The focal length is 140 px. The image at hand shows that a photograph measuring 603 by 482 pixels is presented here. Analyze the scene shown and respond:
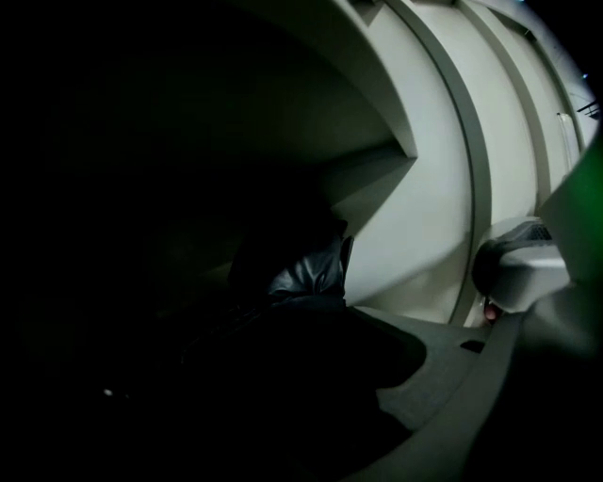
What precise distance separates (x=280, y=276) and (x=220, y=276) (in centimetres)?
29.4

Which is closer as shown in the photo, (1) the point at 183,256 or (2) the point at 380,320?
(2) the point at 380,320

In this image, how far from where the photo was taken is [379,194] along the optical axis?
0.14 metres

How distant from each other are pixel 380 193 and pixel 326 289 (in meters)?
0.11

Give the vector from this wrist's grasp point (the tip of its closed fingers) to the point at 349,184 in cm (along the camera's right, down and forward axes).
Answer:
(4.7, -11.9, 4.5)

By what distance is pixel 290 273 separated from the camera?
100 mm

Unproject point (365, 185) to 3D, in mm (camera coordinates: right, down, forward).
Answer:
(68, -59, 142)

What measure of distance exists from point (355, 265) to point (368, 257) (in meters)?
0.03

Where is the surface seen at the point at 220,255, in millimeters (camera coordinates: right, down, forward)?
(-193, 37, 311)

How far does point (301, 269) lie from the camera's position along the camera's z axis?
0.10 metres

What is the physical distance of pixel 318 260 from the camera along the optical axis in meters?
0.10

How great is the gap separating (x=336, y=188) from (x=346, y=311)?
13.7 centimetres

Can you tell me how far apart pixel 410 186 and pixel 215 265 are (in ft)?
1.25

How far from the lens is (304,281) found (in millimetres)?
98

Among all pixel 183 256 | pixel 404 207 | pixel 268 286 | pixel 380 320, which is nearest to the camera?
pixel 380 320

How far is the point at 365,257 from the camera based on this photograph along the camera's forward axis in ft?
0.57

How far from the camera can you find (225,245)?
0.32 m

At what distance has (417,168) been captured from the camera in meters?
0.10

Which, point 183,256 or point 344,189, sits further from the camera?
point 183,256

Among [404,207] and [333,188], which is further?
[333,188]

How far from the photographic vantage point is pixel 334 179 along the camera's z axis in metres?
0.17

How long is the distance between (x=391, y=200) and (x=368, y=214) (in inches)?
1.15

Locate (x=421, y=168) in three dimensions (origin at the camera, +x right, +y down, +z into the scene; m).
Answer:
(0.108, -0.065, 0.098)

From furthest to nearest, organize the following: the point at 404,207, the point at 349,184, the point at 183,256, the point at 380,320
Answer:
the point at 183,256 > the point at 349,184 > the point at 404,207 > the point at 380,320

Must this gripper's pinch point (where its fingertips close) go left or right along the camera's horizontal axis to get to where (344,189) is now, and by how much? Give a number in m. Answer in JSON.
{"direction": "right", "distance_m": 0.042}

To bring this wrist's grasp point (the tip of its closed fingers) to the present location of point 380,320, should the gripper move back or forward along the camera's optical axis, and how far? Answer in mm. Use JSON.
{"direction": "back", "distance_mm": 32}

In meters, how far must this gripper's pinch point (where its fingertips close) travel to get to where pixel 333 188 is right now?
0.14
